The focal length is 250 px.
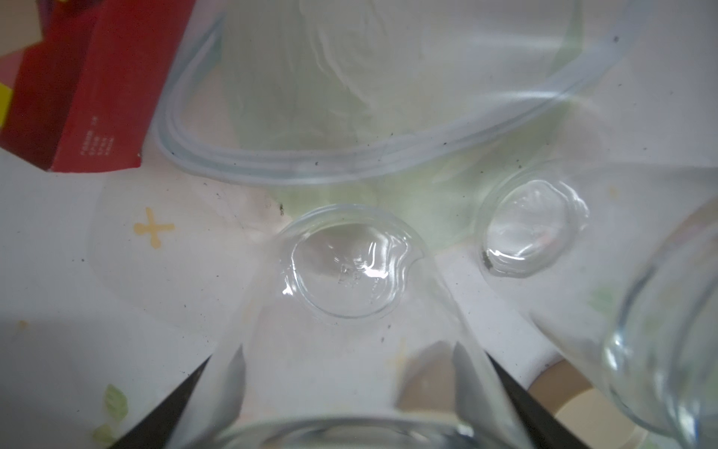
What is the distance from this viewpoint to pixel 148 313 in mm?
166

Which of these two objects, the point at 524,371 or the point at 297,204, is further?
the point at 524,371

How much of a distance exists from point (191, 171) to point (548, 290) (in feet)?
0.79

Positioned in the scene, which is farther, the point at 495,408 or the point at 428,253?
the point at 428,253

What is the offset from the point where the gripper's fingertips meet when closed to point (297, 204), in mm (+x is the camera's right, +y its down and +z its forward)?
(-33, -58, 56)

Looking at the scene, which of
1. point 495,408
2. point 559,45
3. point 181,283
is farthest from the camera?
point 181,283

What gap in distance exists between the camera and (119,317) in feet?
0.55

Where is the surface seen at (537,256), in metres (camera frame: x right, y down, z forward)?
(0.123, 0.024, 0.166)

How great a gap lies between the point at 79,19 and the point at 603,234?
0.28 meters

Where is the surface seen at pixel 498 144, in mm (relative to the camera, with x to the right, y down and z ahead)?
(86, -40, 147)

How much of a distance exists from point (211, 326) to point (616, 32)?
0.29m

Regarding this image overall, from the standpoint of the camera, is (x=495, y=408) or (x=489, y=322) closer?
(x=495, y=408)

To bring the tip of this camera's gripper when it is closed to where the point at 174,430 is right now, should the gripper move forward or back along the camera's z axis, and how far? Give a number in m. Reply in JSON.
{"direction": "back", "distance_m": 0.034}

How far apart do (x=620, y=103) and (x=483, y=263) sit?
11.4 centimetres

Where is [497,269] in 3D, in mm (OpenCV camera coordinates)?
(97, 32, 167)

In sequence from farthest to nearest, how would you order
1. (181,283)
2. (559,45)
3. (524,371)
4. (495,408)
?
(524,371)
(181,283)
(559,45)
(495,408)

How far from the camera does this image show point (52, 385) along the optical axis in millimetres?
178

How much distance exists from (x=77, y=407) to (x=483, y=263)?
0.30m

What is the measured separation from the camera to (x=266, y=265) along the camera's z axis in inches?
6.26

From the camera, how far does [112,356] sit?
0.17 metres

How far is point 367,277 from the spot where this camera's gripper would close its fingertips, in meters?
0.07

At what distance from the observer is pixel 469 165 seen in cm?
14.9

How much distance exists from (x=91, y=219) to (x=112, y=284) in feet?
0.13

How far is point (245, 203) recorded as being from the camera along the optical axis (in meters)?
0.15

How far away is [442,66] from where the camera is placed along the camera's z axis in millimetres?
136

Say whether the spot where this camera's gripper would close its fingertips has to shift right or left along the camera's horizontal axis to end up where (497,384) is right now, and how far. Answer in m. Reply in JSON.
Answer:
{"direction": "right", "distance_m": 0.043}

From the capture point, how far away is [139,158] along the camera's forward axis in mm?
139
